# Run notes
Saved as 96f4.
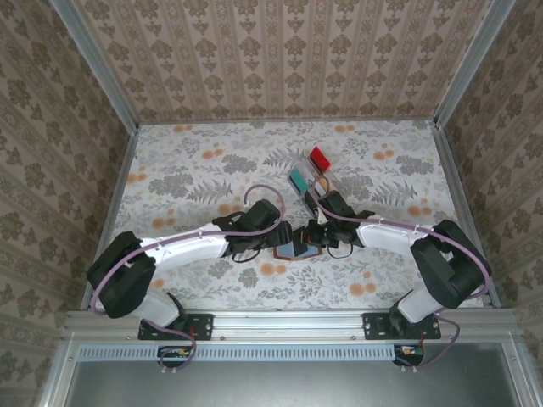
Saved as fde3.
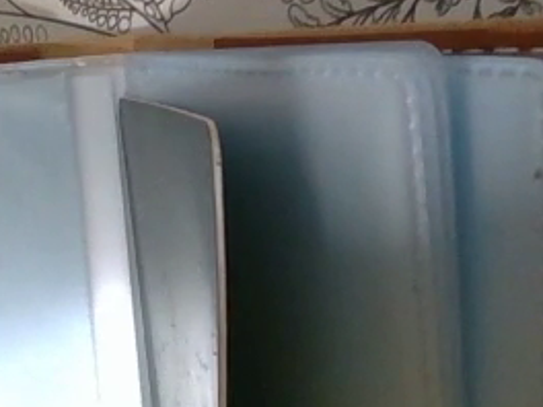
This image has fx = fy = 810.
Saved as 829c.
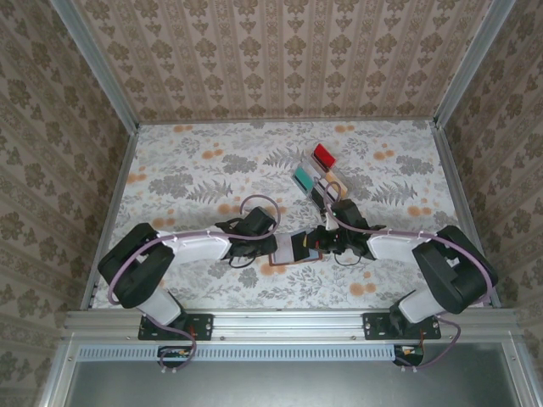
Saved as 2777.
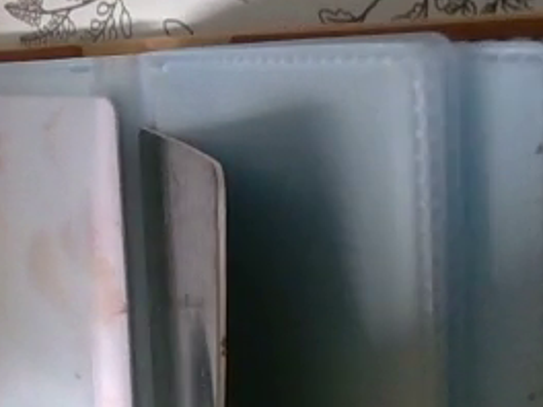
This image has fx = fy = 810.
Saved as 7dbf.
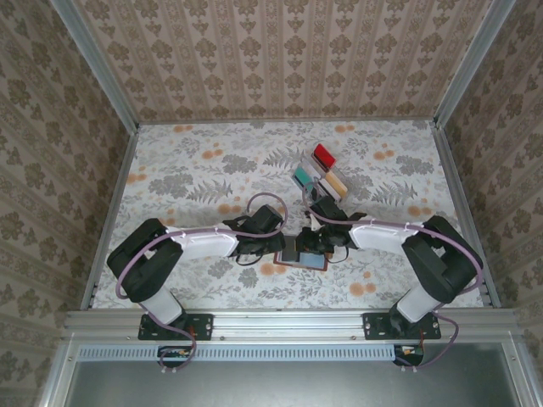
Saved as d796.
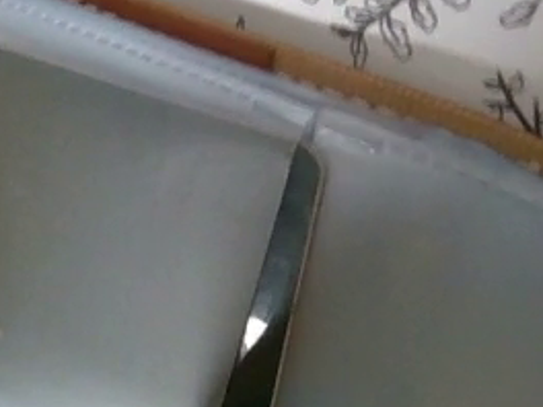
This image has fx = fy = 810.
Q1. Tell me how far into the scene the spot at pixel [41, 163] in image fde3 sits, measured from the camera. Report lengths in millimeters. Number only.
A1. 109

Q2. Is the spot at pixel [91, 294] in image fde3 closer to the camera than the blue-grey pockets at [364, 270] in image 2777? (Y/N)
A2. N.

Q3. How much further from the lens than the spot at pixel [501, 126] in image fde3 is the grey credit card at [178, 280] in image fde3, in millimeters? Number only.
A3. 27

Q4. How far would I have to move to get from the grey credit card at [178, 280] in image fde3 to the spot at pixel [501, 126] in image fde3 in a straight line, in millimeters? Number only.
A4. 44

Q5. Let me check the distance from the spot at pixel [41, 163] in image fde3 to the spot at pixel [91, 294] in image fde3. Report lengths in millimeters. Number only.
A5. 20

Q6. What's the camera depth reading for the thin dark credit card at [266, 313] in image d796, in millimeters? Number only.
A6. 100

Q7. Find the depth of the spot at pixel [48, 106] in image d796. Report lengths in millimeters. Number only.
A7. 108

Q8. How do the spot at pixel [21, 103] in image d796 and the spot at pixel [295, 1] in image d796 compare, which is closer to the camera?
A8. spot at pixel [295, 1] in image d796

